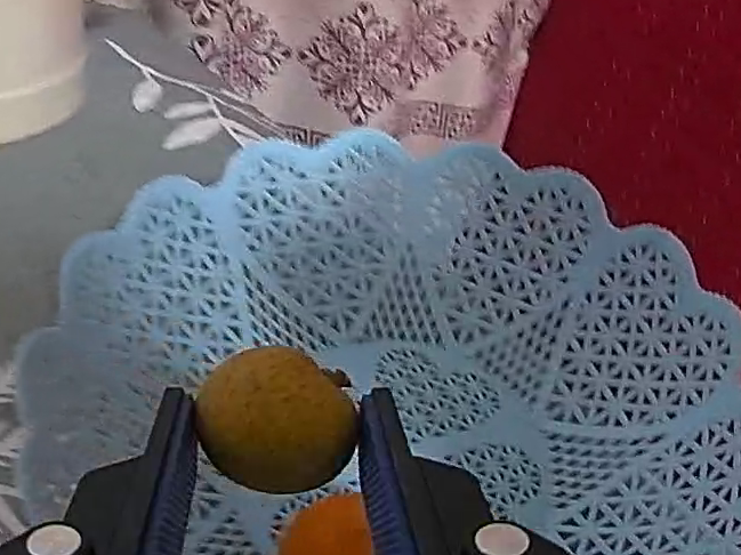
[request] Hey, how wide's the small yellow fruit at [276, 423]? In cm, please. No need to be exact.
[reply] 3
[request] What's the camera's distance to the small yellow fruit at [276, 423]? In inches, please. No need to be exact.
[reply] 4
